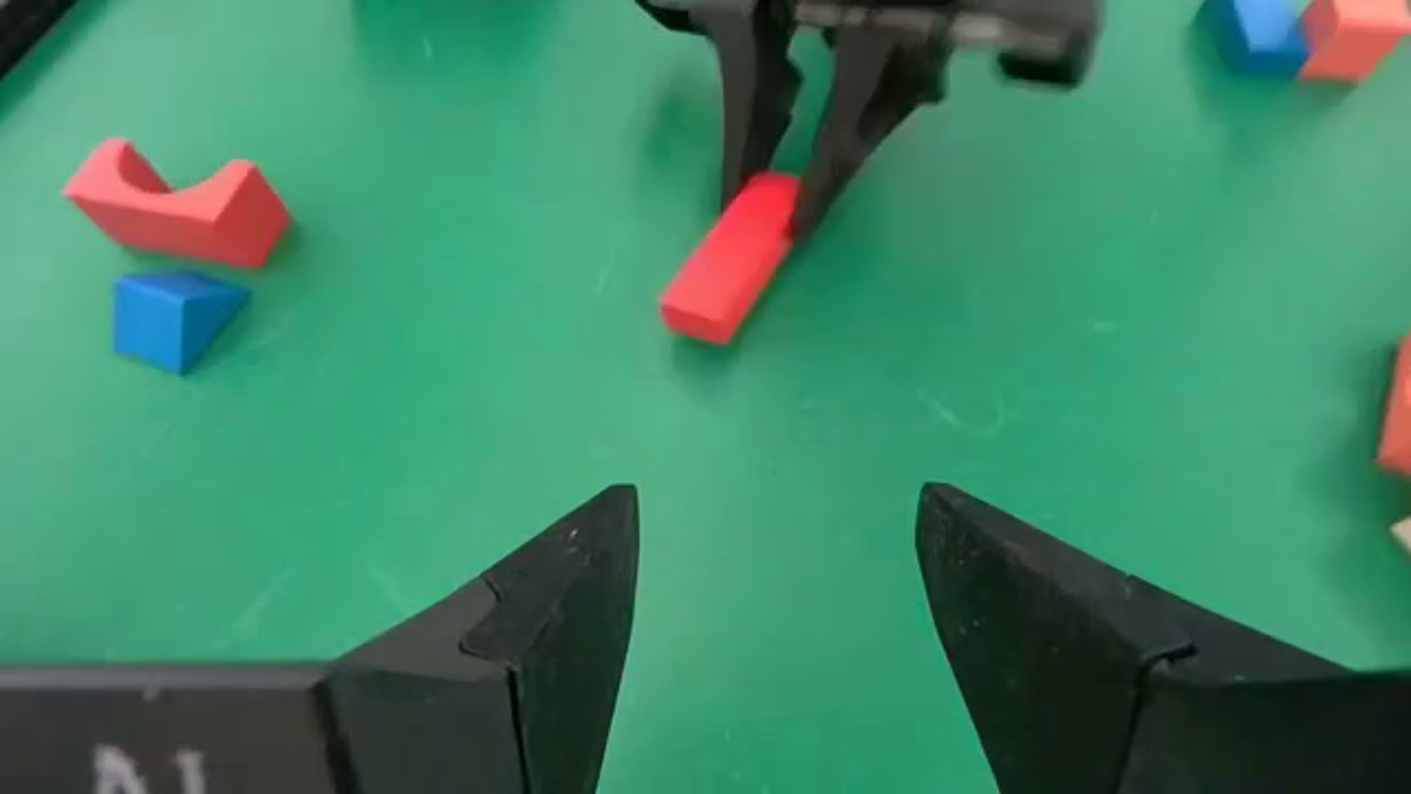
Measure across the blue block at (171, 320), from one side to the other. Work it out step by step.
Actual span ≈ 3.6 cm
Opposite edges: (156, 366), (188, 271)
Span in pixels = √((188 - 156)² + (366 - 271)²) = 100 px
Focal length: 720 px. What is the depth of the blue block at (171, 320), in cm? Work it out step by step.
Distance = focal length × actual span / span in pixels = 720 × 3.6 / 100 = 25.9 cm
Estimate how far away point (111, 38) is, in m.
0.33
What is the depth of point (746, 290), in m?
0.25
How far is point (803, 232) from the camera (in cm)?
26.4
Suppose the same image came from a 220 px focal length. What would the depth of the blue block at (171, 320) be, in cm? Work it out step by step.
Distance = focal length × actual span / span in pixels = 220 × 3.6 / 100 = 7.9 cm
